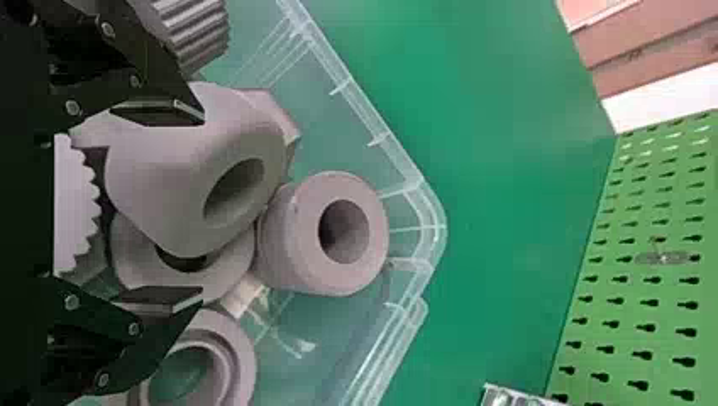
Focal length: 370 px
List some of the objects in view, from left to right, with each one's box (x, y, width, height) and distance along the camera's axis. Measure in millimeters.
1. gray plastic gear: [54, 134, 48, 145], 184 mm
2. gray plastic gear: [129, 0, 101, 74], 245 mm
3. clear plastic bin: [202, 0, 245, 406], 292 mm
4. green perforated panel: [547, 112, 171, 294], 593 mm

